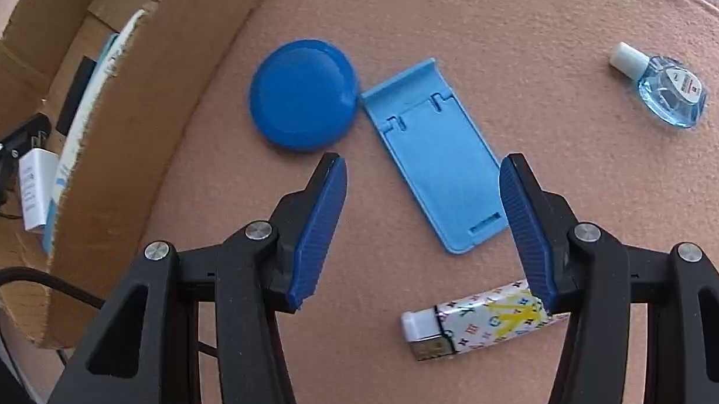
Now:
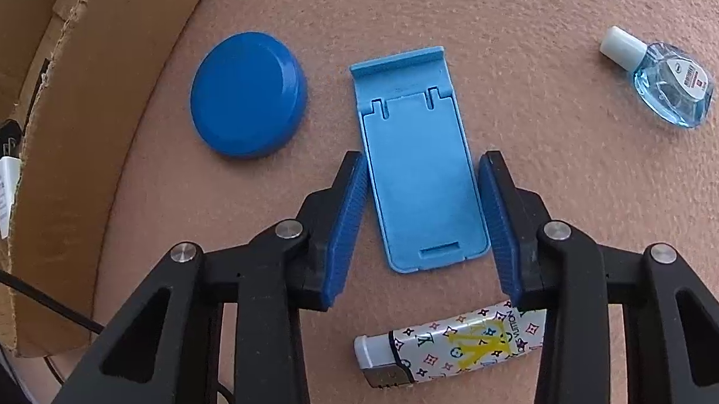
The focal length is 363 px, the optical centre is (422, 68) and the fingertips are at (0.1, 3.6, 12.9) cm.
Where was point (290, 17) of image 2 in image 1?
[342, 28]
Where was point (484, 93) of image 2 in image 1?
[514, 97]
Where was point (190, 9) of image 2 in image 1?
[242, 16]
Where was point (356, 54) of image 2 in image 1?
[404, 62]
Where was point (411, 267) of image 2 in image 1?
[466, 244]
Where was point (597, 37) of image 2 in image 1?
[607, 51]
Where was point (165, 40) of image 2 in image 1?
[220, 44]
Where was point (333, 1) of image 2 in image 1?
[381, 15]
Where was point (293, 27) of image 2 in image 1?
[345, 37]
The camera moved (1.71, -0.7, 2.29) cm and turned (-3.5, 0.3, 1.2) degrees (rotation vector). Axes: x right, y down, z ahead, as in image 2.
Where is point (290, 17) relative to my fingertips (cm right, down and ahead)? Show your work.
In image 1: (342, 28)
Lens distortion: too large to triangulate
Depth ≈ 15.0 cm
Right of the camera ≈ -5.7 cm
Down from the camera ≈ -2.2 cm
From the fingertips = (right, down, depth) − fingertips = (-5.7, -2.2, 15.0) − (0.1, 3.6, 12.9) = (-5.8, -5.8, 2.1) cm
Between the fingers? no
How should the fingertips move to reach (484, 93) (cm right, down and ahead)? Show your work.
In image 1: (514, 97)
Lens distortion: too large to triangulate
Depth ≈ 13.6 cm
Right of the camera = (x − centre x) × depth ÷ focal length = (484 − 422) × 13.6 ÷ 363 = 2.3 cm
Down from the camera = (y − centre y) × depth ÷ focal length = (93 − 68) × 13.6 ÷ 363 = 0.9 cm
From the fingertips = (right, down, depth) − fingertips = (2.3, 0.9, 13.6) − (0.1, 3.6, 12.9) = (2.2, -2.7, 0.7) cm
Between the fingers? no
